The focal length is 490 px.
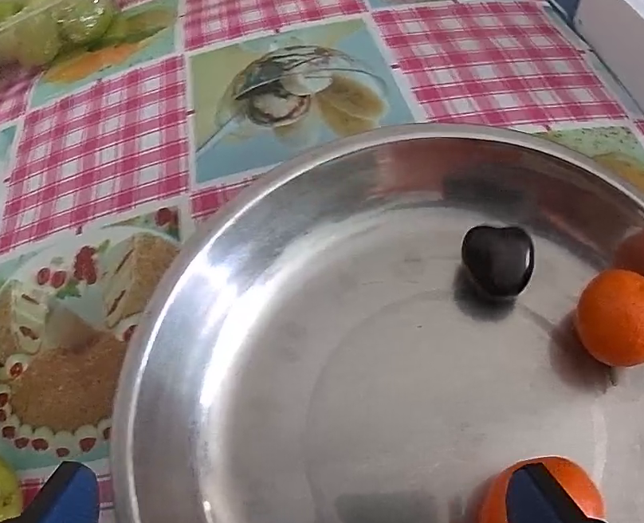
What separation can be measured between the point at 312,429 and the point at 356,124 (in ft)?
0.50

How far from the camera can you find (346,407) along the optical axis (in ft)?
0.56

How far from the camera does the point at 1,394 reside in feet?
0.62

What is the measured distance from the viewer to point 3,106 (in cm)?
30.6

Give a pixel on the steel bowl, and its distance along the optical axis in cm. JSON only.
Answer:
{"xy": [238, 275], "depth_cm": 18.5}

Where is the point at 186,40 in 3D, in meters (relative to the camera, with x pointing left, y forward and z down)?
(0.089, 0.303, -0.154)

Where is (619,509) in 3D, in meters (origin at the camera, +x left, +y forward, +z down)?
(-0.112, 0.138, 0.086)

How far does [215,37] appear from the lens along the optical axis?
0.30 meters

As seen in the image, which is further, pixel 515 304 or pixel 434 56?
pixel 434 56

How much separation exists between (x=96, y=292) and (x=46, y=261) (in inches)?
1.63

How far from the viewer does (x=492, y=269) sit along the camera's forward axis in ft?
0.57

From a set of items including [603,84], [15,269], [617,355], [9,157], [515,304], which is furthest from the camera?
[9,157]

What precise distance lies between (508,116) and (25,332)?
0.879 feet

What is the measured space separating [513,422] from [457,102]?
0.17 meters

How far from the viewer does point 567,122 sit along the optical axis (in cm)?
23.3

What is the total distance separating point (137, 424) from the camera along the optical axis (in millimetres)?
145

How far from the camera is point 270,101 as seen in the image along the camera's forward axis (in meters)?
0.26

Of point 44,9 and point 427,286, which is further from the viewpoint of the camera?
point 44,9
